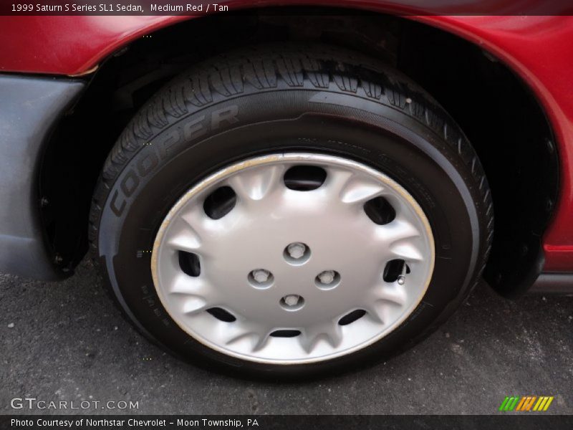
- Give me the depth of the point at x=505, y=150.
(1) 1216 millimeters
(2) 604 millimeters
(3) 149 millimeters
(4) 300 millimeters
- 1
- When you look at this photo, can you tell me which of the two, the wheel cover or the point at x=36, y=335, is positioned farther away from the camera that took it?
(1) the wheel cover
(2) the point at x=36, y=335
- 2
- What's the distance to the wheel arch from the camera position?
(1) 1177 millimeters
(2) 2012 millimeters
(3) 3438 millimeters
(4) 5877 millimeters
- 1
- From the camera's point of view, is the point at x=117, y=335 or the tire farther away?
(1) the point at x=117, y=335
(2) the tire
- 1
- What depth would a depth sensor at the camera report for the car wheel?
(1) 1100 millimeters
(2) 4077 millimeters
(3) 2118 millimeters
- 1
